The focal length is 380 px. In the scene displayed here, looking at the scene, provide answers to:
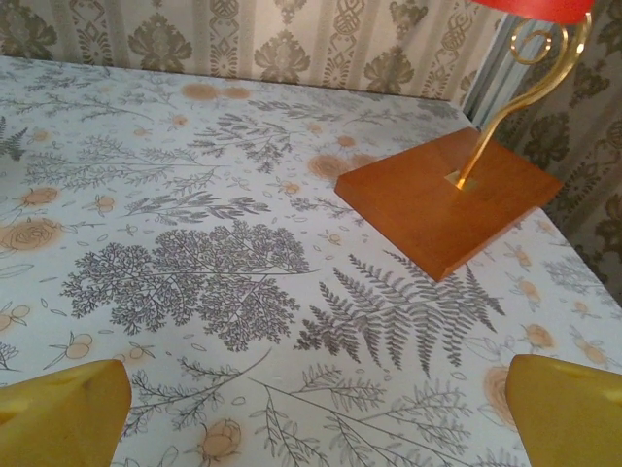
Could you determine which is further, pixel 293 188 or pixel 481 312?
pixel 293 188

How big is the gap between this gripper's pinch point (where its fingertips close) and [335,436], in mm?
125

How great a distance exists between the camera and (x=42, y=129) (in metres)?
0.329

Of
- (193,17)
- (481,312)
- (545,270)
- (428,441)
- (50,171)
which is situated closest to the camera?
(428,441)

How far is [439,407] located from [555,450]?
0.152 meters

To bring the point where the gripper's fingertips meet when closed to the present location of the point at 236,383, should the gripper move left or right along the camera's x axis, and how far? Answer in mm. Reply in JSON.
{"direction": "left", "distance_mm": 43}

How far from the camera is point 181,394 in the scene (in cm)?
19.7

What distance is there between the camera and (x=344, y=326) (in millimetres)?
244

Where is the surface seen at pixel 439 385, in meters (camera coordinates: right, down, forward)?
(0.075, 0.091, 0.226)

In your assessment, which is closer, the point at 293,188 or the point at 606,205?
the point at 293,188

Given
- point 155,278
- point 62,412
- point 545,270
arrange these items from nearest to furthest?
point 62,412
point 155,278
point 545,270

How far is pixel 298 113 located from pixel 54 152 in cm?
24.0

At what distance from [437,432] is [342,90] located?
16.07 inches

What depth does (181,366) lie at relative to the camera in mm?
208

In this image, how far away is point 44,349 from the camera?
201 millimetres

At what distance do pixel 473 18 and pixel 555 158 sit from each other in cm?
19.9

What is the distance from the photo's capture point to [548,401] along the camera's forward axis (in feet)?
0.259

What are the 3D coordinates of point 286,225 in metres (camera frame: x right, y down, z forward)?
(-0.022, -0.006, 0.299)

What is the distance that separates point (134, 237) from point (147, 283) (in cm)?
4.2

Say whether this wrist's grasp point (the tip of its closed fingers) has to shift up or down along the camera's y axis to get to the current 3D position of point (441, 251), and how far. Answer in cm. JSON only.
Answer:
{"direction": "up", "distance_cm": 2.2}

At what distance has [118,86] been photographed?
40.2 centimetres

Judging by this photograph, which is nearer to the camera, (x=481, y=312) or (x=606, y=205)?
(x=481, y=312)

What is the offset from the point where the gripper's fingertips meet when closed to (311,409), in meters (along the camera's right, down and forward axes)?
(-0.002, 0.059, 0.111)

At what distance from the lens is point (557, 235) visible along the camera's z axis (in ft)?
1.152

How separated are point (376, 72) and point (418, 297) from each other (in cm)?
34.0

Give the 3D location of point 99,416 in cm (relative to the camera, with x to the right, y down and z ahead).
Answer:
(-4.7, 4.0, 8.2)

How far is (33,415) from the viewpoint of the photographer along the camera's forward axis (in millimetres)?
66
